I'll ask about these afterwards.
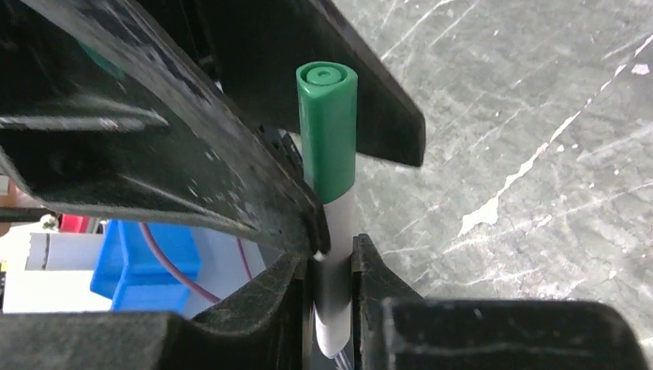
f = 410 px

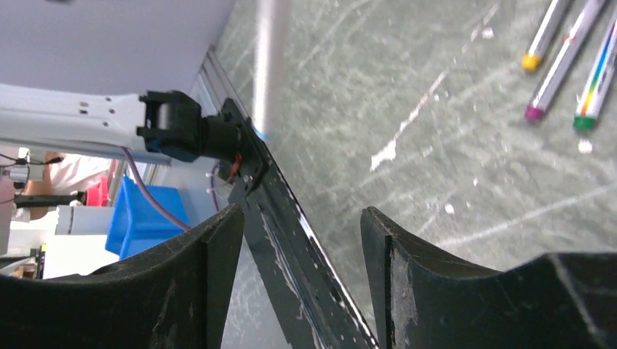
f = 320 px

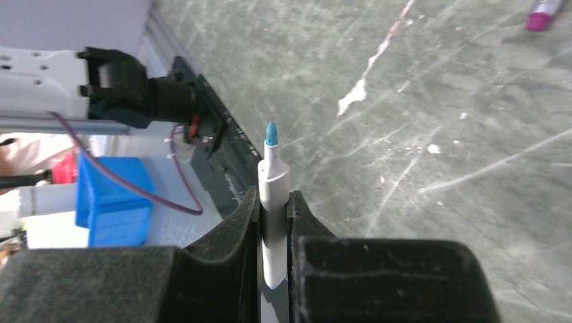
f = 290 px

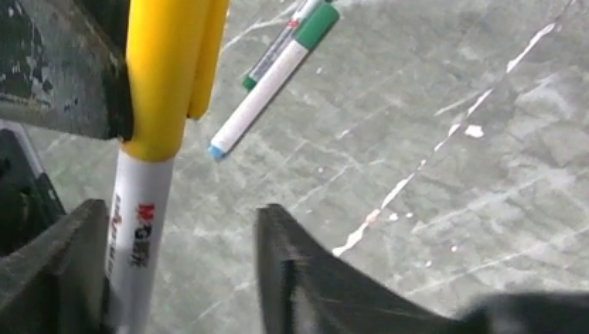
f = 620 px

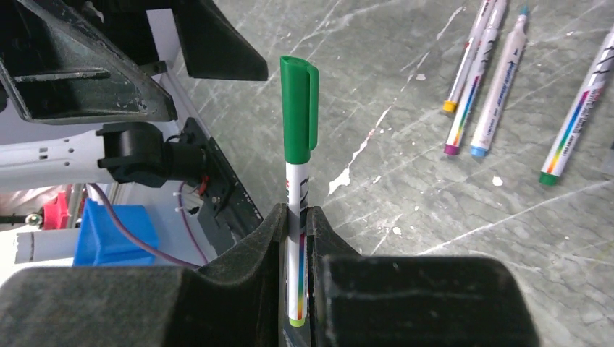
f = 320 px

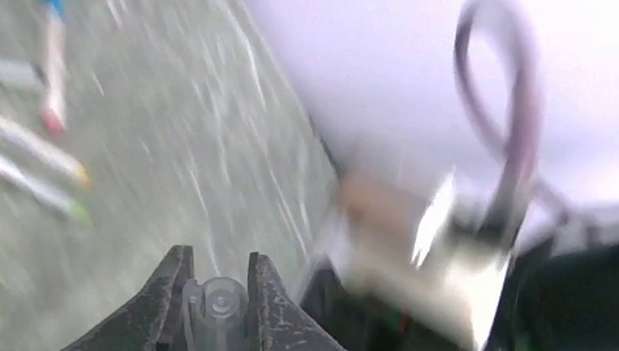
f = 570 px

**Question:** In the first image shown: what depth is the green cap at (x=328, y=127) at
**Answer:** Roughly 0.081 m.

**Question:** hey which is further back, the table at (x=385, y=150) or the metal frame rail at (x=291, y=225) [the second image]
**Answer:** The metal frame rail, I'd say.

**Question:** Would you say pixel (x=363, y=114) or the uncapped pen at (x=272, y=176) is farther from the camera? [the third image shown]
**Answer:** Pixel (x=363, y=114) is deeper.

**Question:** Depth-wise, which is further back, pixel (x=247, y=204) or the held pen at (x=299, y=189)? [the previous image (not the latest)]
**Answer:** Pixel (x=247, y=204) is the farther one.

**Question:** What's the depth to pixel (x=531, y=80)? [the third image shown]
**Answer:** Looks like 0.167 m.

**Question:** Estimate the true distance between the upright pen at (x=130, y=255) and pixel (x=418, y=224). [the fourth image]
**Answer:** approx 0.240 m

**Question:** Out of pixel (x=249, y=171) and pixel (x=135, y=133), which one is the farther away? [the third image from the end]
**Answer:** The more distant is pixel (x=249, y=171).

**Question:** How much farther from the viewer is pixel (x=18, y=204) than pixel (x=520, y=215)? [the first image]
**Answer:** Close to 0.994 m.

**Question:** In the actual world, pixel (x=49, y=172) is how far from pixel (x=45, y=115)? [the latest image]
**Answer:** About 0.040 m apart.

